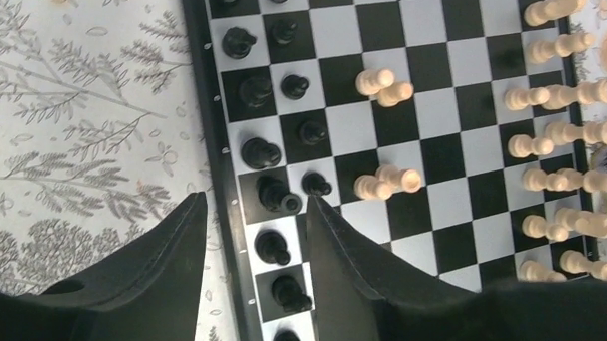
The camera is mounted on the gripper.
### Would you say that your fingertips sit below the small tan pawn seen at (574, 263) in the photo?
no

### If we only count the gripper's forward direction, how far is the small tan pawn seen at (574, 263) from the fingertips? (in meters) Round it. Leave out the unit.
0.06

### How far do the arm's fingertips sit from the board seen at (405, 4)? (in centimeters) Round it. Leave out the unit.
21

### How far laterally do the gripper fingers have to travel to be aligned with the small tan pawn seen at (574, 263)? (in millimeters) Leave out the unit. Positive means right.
+229

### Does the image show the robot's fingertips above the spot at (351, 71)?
no

